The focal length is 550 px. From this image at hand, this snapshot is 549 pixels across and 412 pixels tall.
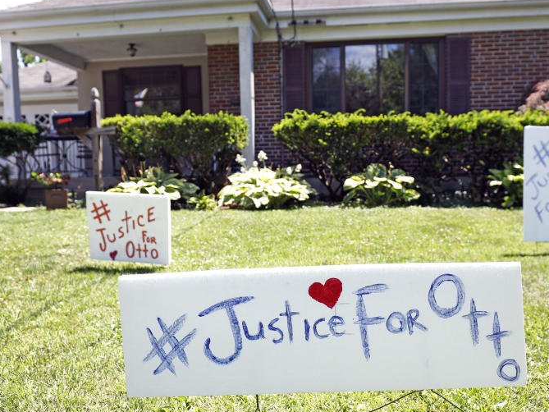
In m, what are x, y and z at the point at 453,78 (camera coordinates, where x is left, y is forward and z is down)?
(-3.65, 11.30, -2.60)

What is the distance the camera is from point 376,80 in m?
11.7

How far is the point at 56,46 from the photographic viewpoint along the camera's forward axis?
12.2m

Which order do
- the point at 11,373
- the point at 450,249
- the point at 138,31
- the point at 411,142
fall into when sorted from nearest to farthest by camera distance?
the point at 11,373
the point at 450,249
the point at 411,142
the point at 138,31

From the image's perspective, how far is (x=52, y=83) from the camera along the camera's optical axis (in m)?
15.3

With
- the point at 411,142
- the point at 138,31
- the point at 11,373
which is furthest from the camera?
the point at 138,31

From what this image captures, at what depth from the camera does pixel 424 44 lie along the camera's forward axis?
11659mm

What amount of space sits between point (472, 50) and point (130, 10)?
6.81 meters

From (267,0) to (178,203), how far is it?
4279 millimetres

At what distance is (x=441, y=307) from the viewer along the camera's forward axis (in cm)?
167

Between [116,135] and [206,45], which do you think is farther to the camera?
[206,45]

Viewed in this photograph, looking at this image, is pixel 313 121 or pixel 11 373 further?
pixel 313 121

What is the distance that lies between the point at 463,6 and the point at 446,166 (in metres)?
3.76

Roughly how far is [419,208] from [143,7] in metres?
6.43

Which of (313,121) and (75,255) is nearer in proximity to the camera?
(75,255)

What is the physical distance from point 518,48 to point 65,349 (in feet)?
36.6

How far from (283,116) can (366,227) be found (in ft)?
19.1

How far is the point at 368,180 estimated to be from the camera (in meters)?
8.61

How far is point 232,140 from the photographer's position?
9154mm

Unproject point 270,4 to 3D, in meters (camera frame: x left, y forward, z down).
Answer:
(0.08, 10.73, -3.88)

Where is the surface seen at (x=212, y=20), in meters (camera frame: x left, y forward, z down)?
(1.18, 10.56, -3.53)

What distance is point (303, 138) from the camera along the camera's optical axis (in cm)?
919

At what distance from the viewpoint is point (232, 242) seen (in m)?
5.50
